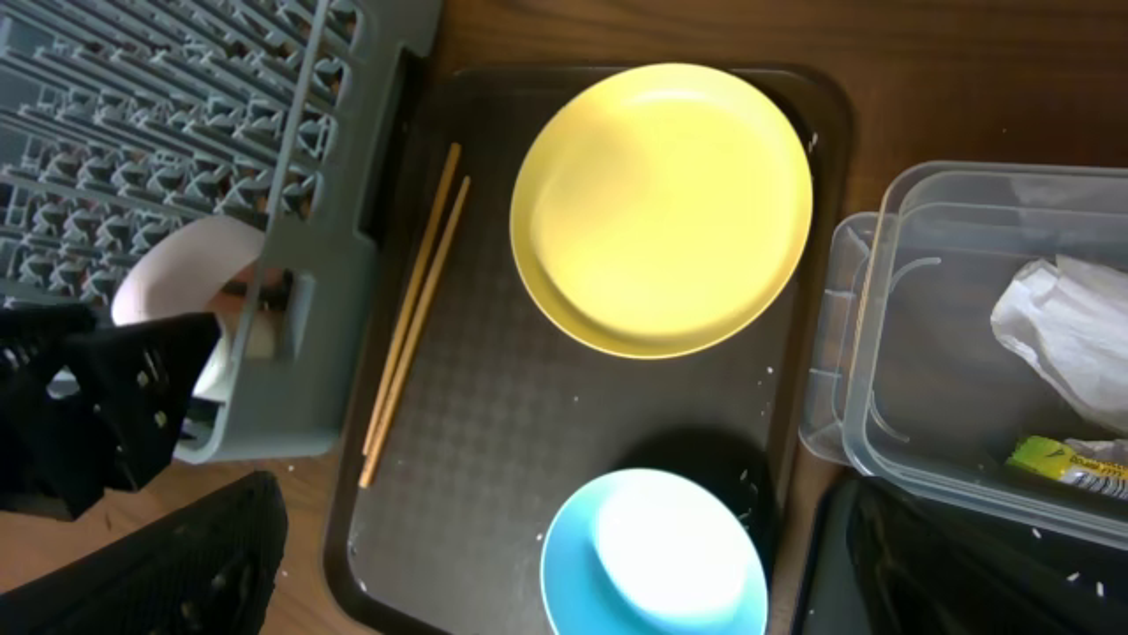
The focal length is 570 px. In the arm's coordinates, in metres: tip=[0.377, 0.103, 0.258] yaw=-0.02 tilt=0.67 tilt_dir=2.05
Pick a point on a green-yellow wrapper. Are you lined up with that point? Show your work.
Green-yellow wrapper: at (1074, 461)
Where the gripper would land, going straight down: (719, 438)
Offset right in the image: about 0.160 m
Offset up in the image: about -0.005 m
Image right, in the arm's axes = (cos(yaw), sin(yaw)) = (cos(-0.02), sin(-0.02)) = (1.000, -0.020)
Image up, in the arm's axes = (-sin(yaw), cos(yaw)) = (0.020, 1.000)
Move = offset right * image right + offset up * image up = 0.160 * (1.000, -0.020) + (-0.005) * (0.020, 1.000) = (0.160, -0.008) m
New position = tip + move = (0.377, 0.103) + (0.160, -0.008) = (0.537, 0.095) m
Distance to move = sqrt(0.160^2 + (-0.008)^2) = 0.160 m
Lined up (within 0.02 m)? 0.160 >= 0.02, so no
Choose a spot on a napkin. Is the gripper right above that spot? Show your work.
Napkin: at (1058, 318)
Where the gripper would land, going straight down: (719, 438)
Offset right in the image: about 0.164 m
Offset up in the image: about 0.062 m
Image right, in the arm's axes = (cos(yaw), sin(yaw)) = (cos(-0.02), sin(-0.02)) = (1.000, -0.020)
Image up, in the arm's axes = (-sin(yaw), cos(yaw)) = (0.020, 1.000)
Move = offset right * image right + offset up * image up = 0.164 * (1.000, -0.020) + 0.062 * (0.020, 1.000) = (0.165, 0.059) m
New position = tip + move = (0.377, 0.103) + (0.165, 0.059) = (0.542, 0.162) m
Distance to move = sqrt(0.165^2 + 0.059^2) = 0.175 m
Lined up (within 0.02 m)? 0.175 >= 0.02, so no
